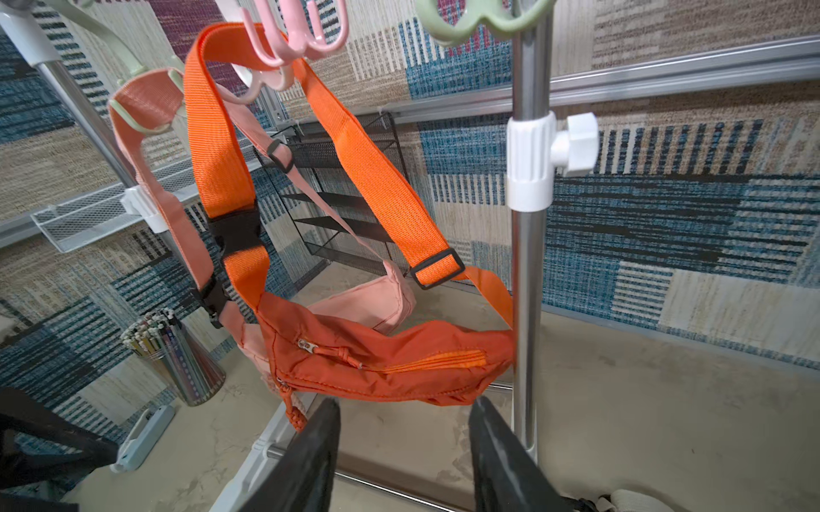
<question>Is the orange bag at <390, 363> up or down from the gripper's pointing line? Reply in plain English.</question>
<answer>Shift down.</answer>
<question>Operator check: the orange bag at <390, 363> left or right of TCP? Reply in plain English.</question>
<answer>Confirmed: left.</answer>
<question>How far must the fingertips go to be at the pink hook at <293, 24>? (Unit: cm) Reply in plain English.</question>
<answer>20.6 cm.</answer>
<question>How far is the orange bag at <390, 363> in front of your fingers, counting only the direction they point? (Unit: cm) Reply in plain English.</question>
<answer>Still 17.9 cm.</answer>
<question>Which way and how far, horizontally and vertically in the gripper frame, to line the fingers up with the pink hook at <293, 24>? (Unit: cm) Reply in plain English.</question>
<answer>It's 6.9 cm left and 12.6 cm up in the gripper's frame.</answer>
